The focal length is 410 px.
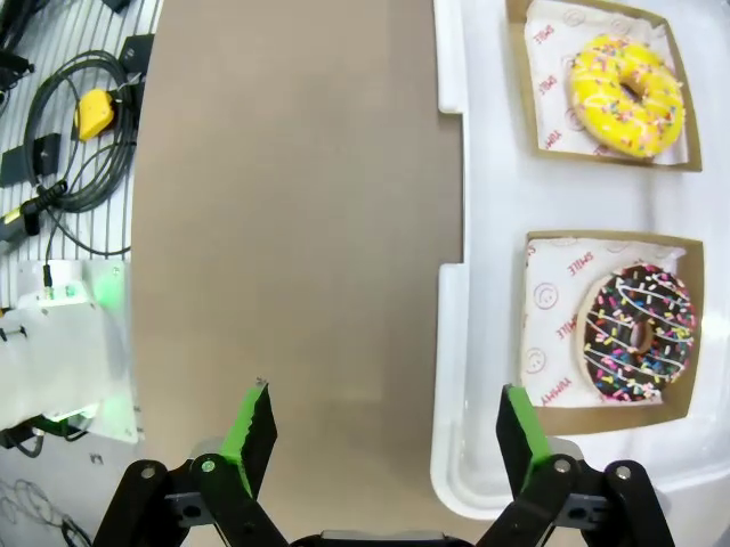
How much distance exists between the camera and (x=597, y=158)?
0.813 feet

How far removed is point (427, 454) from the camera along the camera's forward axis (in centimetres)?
28.4

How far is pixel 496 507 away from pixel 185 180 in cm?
33.4

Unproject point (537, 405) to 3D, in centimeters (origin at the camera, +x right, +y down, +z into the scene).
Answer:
(11.8, 8.7, 26.7)

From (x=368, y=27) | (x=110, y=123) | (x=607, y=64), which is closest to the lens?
(x=607, y=64)

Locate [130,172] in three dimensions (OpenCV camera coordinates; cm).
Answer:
(-30.5, -14.0, 45.2)

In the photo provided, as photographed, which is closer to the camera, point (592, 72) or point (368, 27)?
point (592, 72)

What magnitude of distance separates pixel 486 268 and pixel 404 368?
8.9 cm

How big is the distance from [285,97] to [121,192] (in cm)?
31.0

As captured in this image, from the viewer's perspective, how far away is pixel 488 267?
0.874ft

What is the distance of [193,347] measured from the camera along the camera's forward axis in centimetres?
29.6

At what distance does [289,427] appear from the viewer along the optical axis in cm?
29.3

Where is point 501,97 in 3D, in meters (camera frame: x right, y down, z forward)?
(0.091, -0.129, 0.259)

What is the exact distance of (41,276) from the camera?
1.478 ft

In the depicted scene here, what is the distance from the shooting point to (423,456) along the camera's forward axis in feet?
0.93

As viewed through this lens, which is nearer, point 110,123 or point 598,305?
point 598,305

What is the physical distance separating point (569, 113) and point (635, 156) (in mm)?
57

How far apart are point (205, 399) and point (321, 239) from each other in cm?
15.4

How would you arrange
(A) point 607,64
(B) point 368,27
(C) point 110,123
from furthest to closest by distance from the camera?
(C) point 110,123 → (B) point 368,27 → (A) point 607,64

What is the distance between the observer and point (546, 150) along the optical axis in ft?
0.82

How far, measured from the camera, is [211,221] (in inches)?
11.39

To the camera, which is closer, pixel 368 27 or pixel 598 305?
pixel 598 305

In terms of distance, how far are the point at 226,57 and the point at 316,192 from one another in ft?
0.46
